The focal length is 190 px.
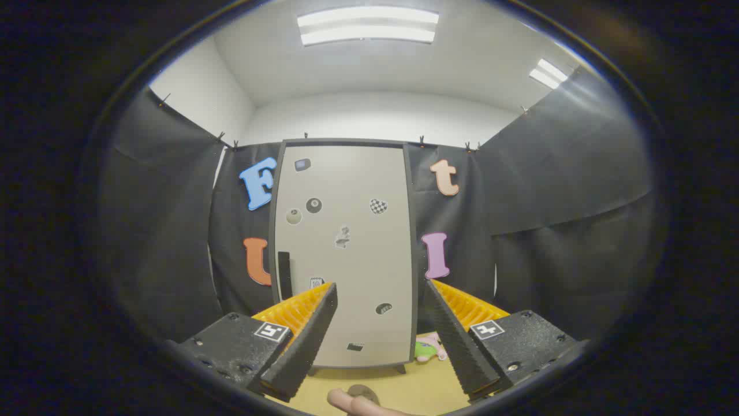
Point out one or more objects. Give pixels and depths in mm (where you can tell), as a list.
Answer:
- dark vertical handle (284, 275): 398 mm
- shoe cabinet (346, 254): 449 mm
- floor (421, 387)

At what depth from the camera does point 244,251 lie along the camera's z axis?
88.4 cm

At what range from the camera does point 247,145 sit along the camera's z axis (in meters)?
1.065

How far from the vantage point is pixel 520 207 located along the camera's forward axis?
0.803 metres

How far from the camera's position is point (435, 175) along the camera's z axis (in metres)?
1.237

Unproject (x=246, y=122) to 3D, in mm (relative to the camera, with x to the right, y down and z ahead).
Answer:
(-1475, -1213, 1524)

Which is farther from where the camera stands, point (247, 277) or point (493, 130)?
point (493, 130)

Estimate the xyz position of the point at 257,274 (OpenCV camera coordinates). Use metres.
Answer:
(-0.661, 0.377, 0.855)

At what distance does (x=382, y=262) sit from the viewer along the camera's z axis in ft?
1.510

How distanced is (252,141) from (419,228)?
1.756 meters

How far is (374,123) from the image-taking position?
141.2 centimetres

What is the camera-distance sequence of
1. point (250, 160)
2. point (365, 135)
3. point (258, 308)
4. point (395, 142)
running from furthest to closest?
point (365, 135) → point (250, 160) → point (258, 308) → point (395, 142)

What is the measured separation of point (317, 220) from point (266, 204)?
2.434ft

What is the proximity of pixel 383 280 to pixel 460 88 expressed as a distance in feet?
7.123

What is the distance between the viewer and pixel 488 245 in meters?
1.080

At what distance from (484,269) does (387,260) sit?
970 mm

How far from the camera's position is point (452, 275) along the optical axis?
1114mm

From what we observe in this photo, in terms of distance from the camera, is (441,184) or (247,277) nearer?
(247,277)
